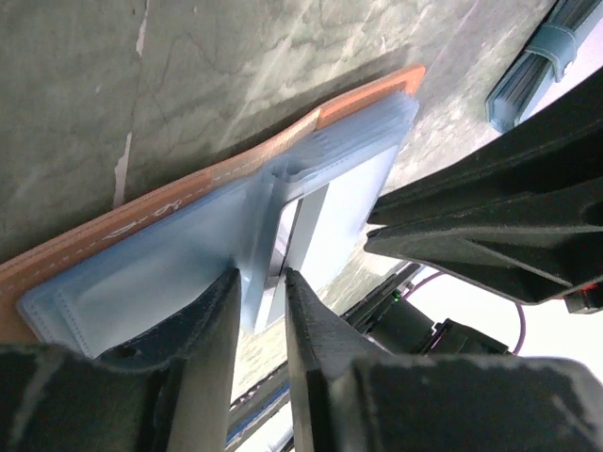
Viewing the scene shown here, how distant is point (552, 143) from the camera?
0.472ft

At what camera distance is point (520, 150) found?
0.149 m

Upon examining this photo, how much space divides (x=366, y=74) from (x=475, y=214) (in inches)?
2.51

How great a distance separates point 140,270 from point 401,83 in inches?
4.68

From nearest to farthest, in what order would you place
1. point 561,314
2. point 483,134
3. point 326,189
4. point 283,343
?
1. point 326,189
2. point 283,343
3. point 483,134
4. point 561,314

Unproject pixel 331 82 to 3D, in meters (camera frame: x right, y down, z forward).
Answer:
(0.009, -0.046, 0.131)

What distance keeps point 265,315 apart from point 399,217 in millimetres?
71

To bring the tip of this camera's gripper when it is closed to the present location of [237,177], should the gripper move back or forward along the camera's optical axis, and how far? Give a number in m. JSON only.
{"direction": "back", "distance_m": 0.034}

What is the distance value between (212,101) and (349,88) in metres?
0.062

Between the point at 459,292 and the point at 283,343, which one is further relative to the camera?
the point at 459,292

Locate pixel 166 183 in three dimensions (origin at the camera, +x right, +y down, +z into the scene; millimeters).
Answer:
(-34, -11, 100)

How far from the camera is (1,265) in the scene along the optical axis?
0.249 ft

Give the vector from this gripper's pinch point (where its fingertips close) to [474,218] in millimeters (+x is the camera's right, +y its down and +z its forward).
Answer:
(77, -21, 2)

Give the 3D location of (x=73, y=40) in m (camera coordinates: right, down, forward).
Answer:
(-0.037, -0.030, 0.064)

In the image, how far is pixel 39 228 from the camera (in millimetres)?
79

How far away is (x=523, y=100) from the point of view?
30.4 cm

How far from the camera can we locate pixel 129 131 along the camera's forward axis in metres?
0.082

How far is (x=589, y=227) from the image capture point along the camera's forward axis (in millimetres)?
132

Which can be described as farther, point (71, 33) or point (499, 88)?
point (499, 88)

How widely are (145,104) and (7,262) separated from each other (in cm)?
4.2

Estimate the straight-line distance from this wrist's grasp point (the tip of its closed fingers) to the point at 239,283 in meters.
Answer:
0.011

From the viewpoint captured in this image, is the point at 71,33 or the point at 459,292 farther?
the point at 459,292

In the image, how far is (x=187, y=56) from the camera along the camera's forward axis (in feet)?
0.271

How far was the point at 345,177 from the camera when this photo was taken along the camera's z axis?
0.134m

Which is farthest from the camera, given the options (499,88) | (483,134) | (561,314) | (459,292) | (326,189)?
(459,292)

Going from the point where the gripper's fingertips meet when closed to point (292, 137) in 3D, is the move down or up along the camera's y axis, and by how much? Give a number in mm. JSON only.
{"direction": "up", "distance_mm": 45}

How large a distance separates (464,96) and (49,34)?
25.2cm
